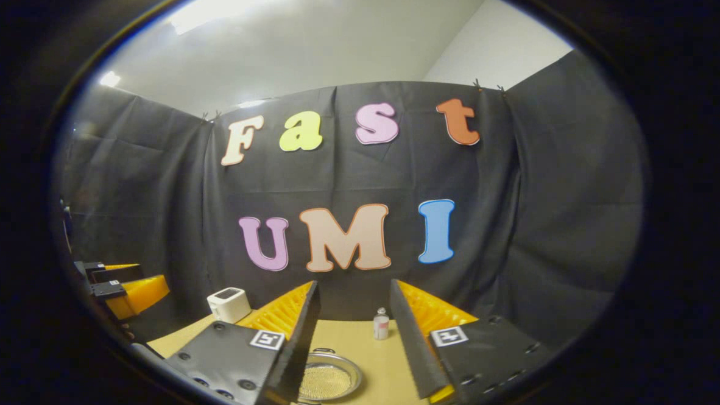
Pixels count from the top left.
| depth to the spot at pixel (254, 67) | 89.8 cm |
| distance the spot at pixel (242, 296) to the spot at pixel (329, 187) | 76.6 cm |
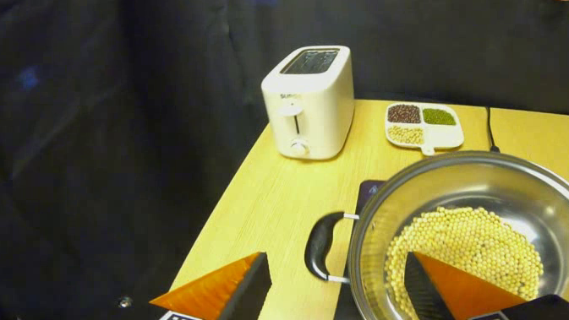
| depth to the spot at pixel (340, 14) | 47.6 cm |
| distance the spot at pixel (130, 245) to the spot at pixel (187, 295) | 54.7 cm |
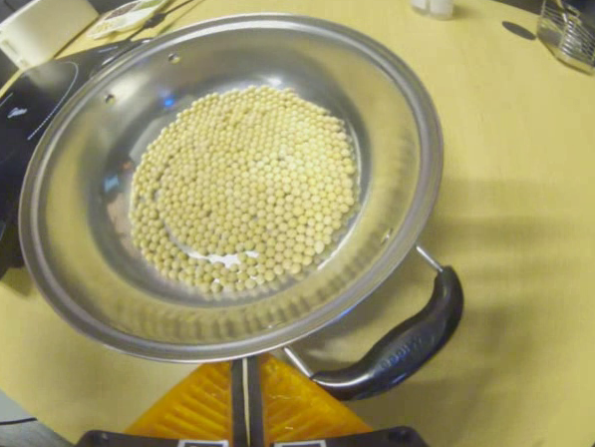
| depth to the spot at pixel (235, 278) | 19.0 cm |
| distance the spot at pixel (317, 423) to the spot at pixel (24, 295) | 30.0 cm |
